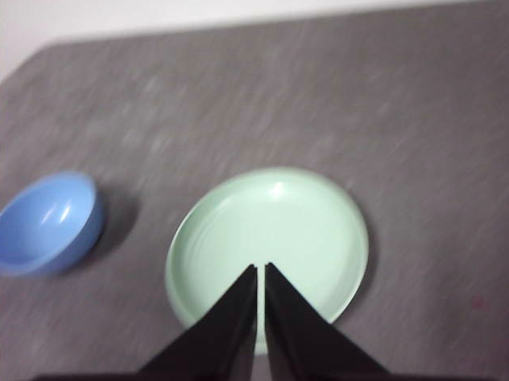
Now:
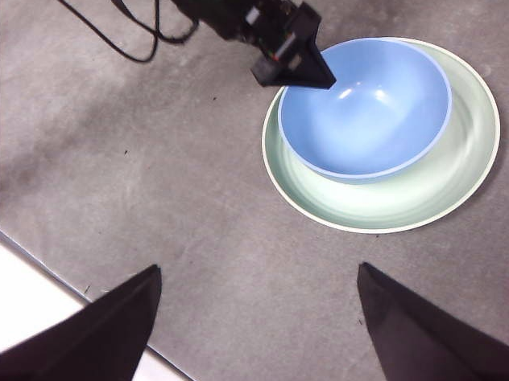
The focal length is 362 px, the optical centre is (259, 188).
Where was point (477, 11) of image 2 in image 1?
[334, 138]
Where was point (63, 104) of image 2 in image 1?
out of view
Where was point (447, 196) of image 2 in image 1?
[338, 299]
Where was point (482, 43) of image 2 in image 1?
[342, 162]
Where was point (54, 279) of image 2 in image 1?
out of view
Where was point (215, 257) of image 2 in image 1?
out of view
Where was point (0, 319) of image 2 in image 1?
out of view
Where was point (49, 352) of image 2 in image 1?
on the gripper
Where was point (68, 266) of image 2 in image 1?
out of view
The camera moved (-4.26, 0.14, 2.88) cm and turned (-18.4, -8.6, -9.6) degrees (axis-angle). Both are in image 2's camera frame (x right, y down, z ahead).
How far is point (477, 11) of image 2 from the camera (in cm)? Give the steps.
Match in image 1: (334, 138)
Lens distortion: small
With the camera's turn undone = (334, 138) rotated by (18.4, 8.6, 9.6) degrees = (423, 25)
Disparity in x = 423 - 477 = -54 px
Pixels from centre = 423 - 259 = 164 px
Depth = (focal length * move right - pixels from centre * move ahead) / disparity = (362 * (-4.26) - 164 * 2.88) / (-54) = (-1542.12 - 472.32) / (-54) = -2014.44 / (-54) = 37.3 cm
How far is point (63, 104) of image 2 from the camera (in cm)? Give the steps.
Match in image 1: out of view, so can't triangulate
Depth ≈ 49.9 cm
